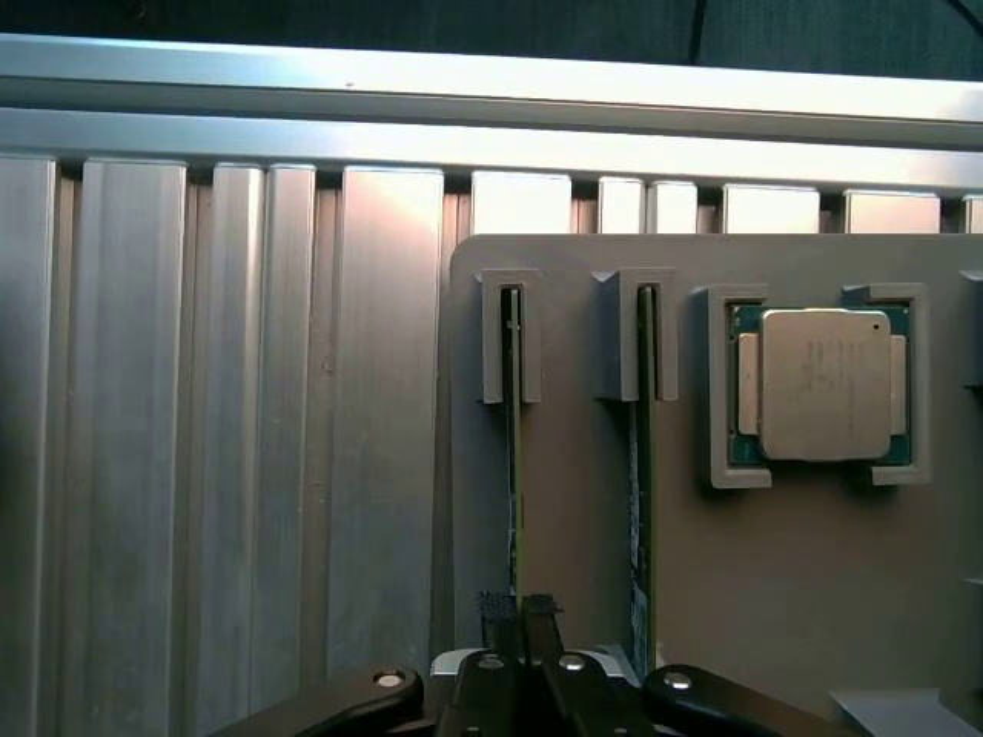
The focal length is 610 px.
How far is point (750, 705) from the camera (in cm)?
8.4
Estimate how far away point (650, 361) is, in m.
0.154
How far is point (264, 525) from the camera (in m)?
0.186
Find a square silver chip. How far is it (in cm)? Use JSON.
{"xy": [824, 356], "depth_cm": 16.8}
